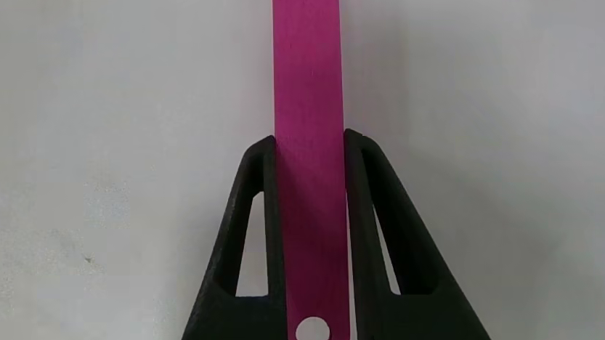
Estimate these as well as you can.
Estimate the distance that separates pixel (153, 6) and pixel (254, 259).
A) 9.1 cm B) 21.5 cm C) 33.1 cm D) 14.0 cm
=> A)
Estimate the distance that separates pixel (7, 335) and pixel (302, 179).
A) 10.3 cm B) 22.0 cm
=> A)
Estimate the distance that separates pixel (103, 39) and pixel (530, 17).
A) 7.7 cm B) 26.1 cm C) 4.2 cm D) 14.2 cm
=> D)
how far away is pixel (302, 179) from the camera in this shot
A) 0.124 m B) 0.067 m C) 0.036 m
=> A)
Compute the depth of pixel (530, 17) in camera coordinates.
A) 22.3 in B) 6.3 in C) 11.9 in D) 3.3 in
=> B)
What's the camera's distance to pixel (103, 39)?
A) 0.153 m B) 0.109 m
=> A)
